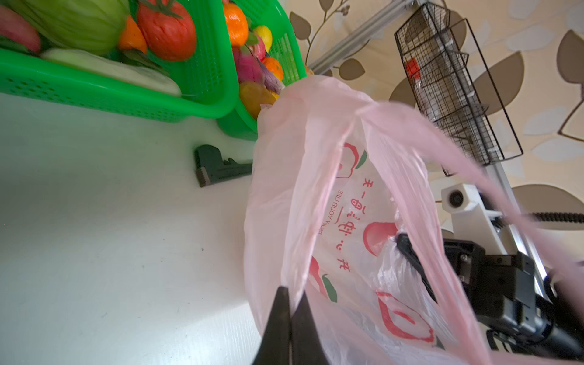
Which vertical edge of the picture, right or left, is furthest from the green cabbage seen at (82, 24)?
=> Right.
For someone looking through this camera's viewfinder, is the green cabbage on their left or right?
=> Left.
